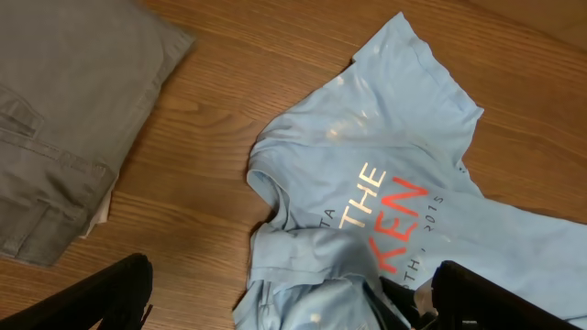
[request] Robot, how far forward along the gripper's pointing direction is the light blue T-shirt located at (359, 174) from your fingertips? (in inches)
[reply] 10.7
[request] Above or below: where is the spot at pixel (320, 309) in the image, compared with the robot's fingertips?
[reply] Below.
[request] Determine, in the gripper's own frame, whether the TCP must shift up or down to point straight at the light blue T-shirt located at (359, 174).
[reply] down
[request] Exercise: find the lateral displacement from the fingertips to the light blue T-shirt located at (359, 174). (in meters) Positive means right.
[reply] 0.084
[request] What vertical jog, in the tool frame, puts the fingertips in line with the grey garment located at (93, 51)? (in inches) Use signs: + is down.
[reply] -1.9
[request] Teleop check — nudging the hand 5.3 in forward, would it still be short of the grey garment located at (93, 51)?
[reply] Yes.
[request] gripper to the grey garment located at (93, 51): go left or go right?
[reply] left
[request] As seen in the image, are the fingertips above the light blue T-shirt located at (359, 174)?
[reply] No.
